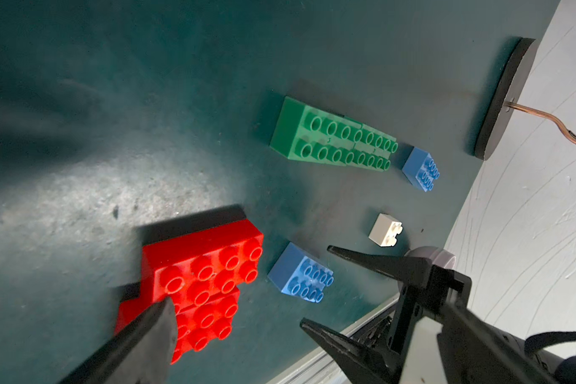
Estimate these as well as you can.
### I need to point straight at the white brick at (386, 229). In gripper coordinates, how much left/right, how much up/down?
right by 9 centimetres / down by 13 centimetres

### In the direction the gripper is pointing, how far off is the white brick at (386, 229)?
20 centimetres

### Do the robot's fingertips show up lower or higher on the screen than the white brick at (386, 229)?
lower

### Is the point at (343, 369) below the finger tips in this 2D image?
yes

